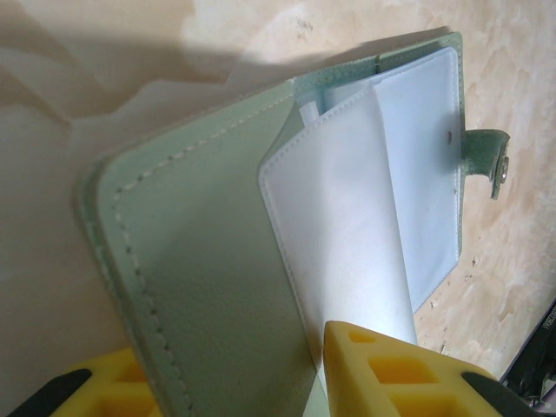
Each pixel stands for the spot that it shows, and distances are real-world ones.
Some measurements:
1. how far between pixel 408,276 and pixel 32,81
Around 13.1 centimeters, point to point.
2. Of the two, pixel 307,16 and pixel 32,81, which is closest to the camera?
Pixel 32,81, by the look of it.
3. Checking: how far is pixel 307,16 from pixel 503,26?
Roughly 13.1 centimeters in a straight line.
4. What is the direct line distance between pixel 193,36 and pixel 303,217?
4.7 centimeters or so.
